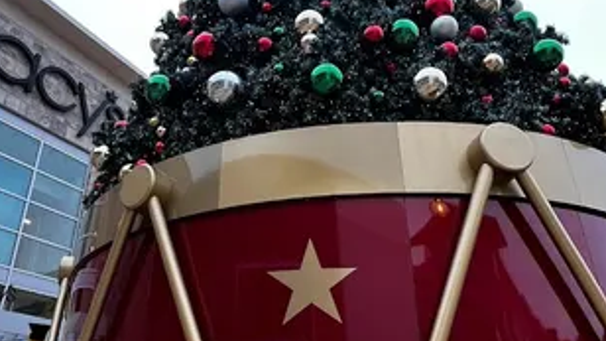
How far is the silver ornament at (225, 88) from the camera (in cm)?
352.0
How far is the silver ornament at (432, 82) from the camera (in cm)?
316.8
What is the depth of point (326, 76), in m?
3.21
